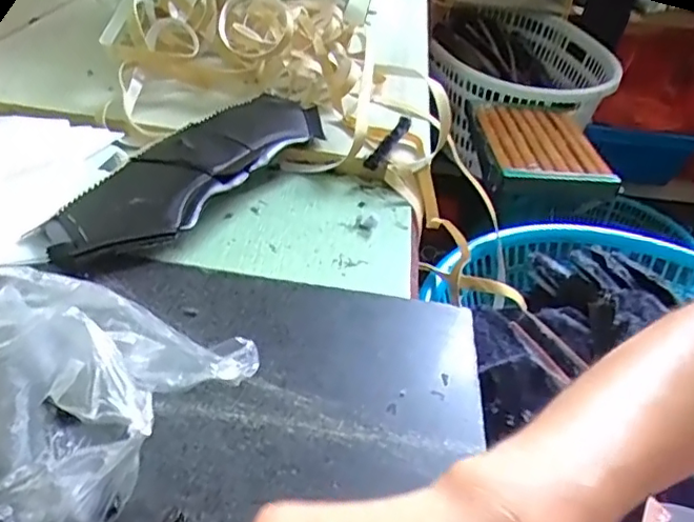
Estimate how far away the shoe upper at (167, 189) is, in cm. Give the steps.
Edges: (50, 261), (299, 105)
Real size ≈ 25.8 cm
Size in the image = sqrt((299 - 50)^2 + (261 - 105)^2) = 294 px
Focal length ≈ 600 px
Depth = focal length * real size / size in the image = 600 * 25.8 / 294 = 52.7 cm
